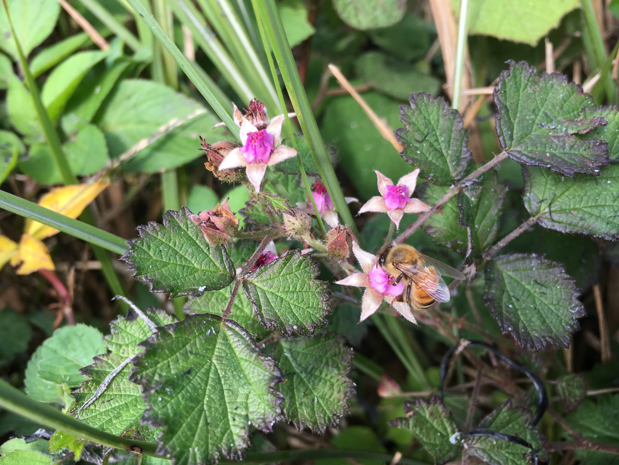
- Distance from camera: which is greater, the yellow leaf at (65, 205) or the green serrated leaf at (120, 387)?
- The yellow leaf.
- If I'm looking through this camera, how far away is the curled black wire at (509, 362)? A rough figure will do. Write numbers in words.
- Five inches.
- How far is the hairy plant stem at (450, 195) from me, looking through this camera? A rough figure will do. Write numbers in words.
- Four inches.
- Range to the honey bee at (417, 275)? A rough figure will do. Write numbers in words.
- Four inches.
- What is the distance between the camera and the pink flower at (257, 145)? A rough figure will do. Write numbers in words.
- Four inches.
